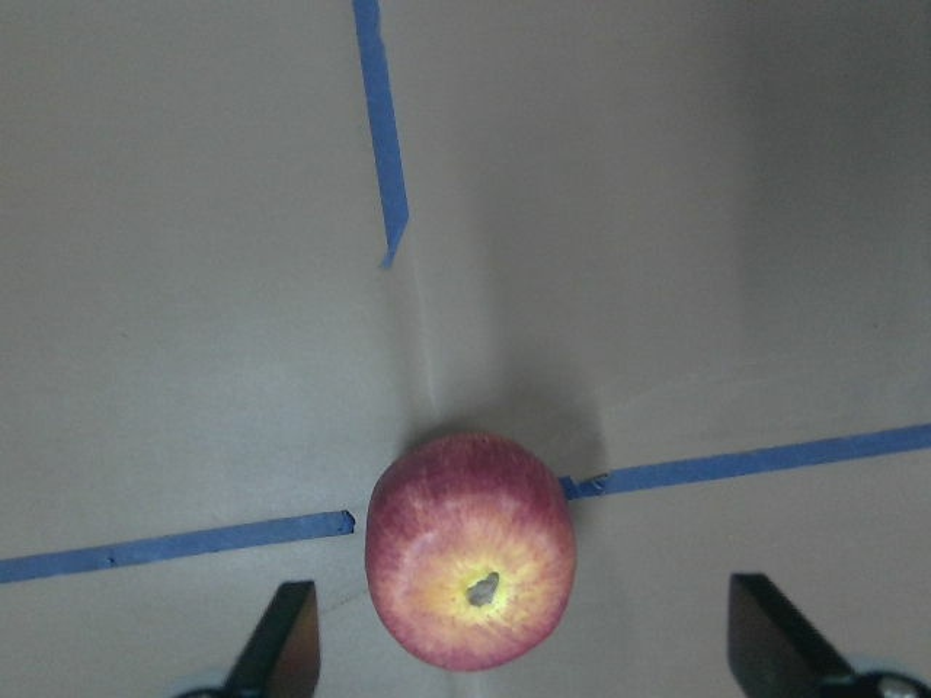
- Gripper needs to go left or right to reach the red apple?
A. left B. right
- A.
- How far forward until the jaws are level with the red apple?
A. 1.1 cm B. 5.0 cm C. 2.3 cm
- B.
